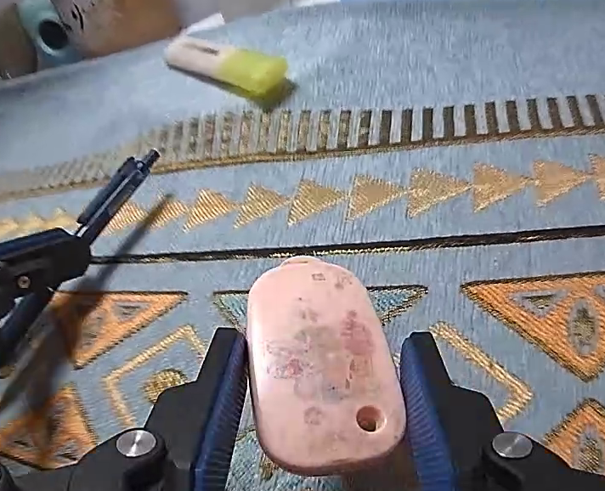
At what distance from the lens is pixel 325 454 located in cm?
10.4

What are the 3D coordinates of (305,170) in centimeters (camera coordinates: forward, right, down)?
(24.6, 0.1, -3.6)

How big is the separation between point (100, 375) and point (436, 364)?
15.3 cm

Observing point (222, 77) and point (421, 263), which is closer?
point (421, 263)

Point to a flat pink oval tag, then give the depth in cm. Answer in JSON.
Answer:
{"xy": [322, 371], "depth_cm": 11.6}

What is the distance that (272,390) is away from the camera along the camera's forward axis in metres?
0.11

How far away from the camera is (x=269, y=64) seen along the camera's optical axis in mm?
264

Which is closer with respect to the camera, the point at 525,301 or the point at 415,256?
the point at 525,301

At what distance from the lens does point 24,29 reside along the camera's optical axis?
435 mm

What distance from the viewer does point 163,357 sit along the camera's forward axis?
0.20 metres

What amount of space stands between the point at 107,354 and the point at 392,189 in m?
0.14

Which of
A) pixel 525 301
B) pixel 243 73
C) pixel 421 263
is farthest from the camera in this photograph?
pixel 243 73

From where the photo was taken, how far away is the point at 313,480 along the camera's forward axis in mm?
153

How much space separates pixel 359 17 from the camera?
29.9 centimetres

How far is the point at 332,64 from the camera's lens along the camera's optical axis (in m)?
0.28

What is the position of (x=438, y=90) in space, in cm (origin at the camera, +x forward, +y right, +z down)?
(25.8, 7.1, -8.1)

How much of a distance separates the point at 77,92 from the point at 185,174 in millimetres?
171

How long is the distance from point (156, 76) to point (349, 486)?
0.926 ft
